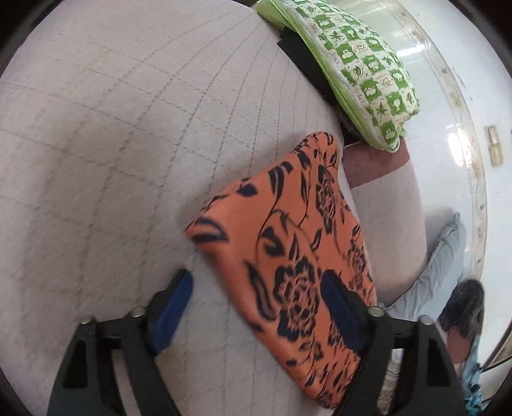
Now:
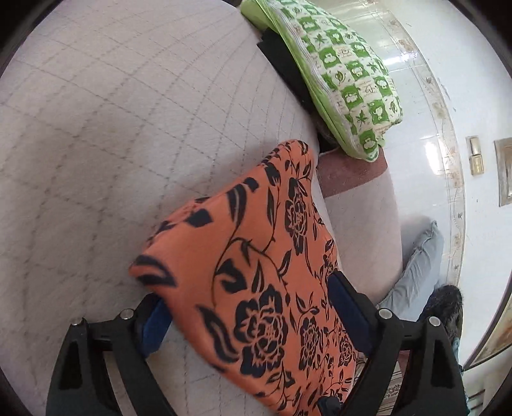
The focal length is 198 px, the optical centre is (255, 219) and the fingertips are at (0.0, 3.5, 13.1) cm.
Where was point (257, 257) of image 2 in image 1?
[294, 230]
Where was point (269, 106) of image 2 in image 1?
[294, 101]
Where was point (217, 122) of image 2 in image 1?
[252, 116]
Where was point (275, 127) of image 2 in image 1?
[302, 120]
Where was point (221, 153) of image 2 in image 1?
[258, 143]
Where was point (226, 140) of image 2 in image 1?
[261, 132]
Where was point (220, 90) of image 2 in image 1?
[251, 88]
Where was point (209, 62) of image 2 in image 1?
[238, 63]
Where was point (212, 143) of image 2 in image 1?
[249, 134]
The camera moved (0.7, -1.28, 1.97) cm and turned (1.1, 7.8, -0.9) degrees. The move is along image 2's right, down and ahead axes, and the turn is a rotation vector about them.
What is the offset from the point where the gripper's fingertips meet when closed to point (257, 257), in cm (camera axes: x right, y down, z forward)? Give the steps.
In image 1: (294, 230)
Lens distortion: small
With the camera's turn undone = (294, 230) rotated by (-1.1, -7.8, 0.9) degrees = (266, 234)
Disparity in y = 234 - 257 = -23 px
Pixels from centre = 234 - 219 = 15 px
Depth = (focal length × move down - pixels from centre × move ahead) / disparity = (198 × (-1.28) - 15 × 1.97) / (-23) = (-253.44 - 29.55) / (-23) = -282.99 / (-23) = 12.3 cm
Right of the camera = (x - centre x) × depth / focal length = (257 - 255) × 12.3 / 198 = 0.1 cm
Down from the camera = (y - centre y) × depth / focal length = (257 - 219) × 12.3 / 198 = 2.4 cm
Offset = (right, down, depth) - fingertips = (0.1, 2.4, 12.3) - (0.0, 3.5, 13.1) = (0.1, -1.1, -0.8) cm
Between the fingers? maybe
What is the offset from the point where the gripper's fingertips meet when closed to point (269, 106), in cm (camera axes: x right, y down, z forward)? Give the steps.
In image 1: (294, 101)
Lens distortion: too large to triangulate
Depth ≈ 24.0 cm
Right of the camera ≈ 1.9 cm
Down from the camera ≈ -15.7 cm
Offset = (right, down, depth) - fingertips = (1.9, -15.7, 24.0) - (0.0, 3.5, 13.1) = (1.9, -19.2, 10.9) cm
Between the fingers? no
